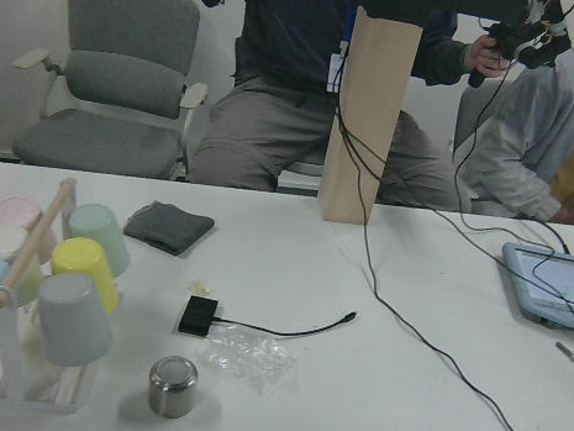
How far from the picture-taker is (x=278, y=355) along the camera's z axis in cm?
81.1

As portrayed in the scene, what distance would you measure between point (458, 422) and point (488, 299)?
32.1cm

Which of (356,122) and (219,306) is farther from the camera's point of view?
(356,122)

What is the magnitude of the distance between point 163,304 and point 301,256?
11.01 inches

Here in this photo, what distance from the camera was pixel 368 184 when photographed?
1.063 meters

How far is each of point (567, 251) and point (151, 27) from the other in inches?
54.19

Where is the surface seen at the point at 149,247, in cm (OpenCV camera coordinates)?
(-22.4, 5.3, 95.1)

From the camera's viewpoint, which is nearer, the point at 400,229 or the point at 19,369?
the point at 19,369

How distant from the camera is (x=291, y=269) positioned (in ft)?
3.263

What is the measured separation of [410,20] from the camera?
0.845 m

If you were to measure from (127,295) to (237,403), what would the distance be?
249 mm

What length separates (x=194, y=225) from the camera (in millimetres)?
1001

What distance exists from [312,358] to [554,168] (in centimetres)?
101.8

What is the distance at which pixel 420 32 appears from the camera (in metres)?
0.936

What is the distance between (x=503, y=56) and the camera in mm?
1095

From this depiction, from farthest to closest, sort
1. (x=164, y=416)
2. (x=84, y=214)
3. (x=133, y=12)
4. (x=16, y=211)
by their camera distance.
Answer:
(x=133, y=12)
(x=16, y=211)
(x=84, y=214)
(x=164, y=416)

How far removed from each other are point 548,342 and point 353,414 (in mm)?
409

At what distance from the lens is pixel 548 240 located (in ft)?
4.139

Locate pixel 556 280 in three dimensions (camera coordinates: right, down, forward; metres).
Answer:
(0.510, 0.124, 1.063)

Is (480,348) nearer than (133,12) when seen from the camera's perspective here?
Yes

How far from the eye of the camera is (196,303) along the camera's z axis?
0.840 meters

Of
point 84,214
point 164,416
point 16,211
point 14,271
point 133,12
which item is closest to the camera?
point 14,271

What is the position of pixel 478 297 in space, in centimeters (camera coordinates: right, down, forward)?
(34.7, 14.8, 102.2)
